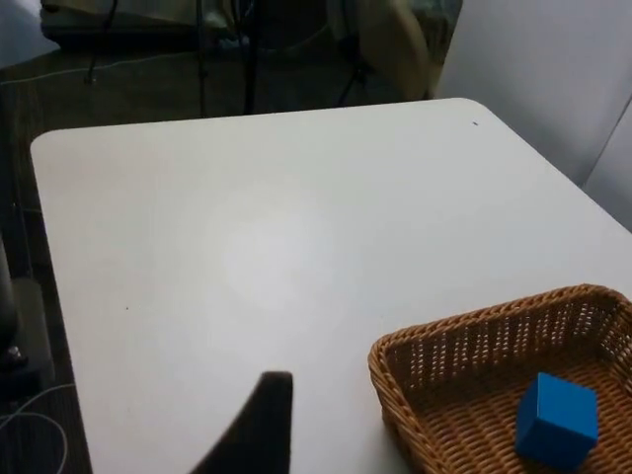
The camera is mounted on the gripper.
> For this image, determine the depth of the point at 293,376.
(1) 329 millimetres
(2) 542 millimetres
2
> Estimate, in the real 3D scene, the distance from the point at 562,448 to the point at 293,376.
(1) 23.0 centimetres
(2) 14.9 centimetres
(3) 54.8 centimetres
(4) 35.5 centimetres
1
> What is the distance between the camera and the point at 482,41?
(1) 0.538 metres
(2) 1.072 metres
2
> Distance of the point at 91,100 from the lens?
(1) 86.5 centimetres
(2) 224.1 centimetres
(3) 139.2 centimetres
2
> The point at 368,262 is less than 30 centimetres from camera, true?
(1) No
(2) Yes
1
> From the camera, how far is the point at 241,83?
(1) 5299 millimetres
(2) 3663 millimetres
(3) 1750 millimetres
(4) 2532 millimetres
4
